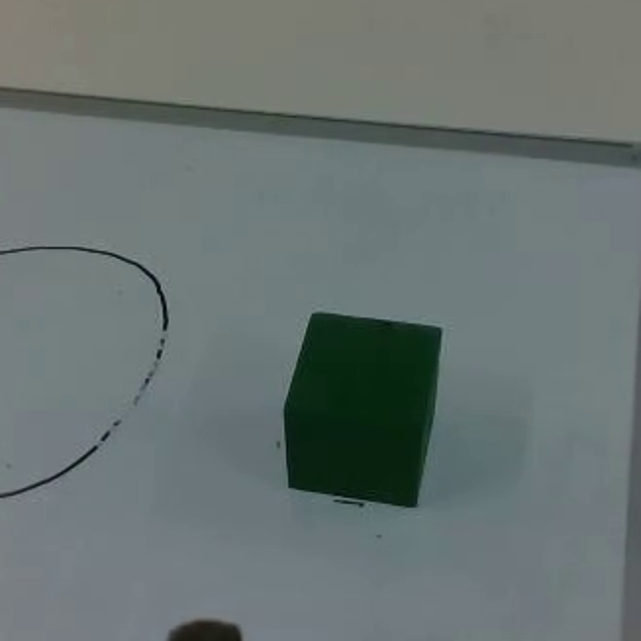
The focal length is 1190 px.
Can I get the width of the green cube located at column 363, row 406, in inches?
2.1
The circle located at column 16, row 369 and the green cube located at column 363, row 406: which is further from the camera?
circle
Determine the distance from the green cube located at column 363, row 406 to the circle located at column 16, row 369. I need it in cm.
16.7
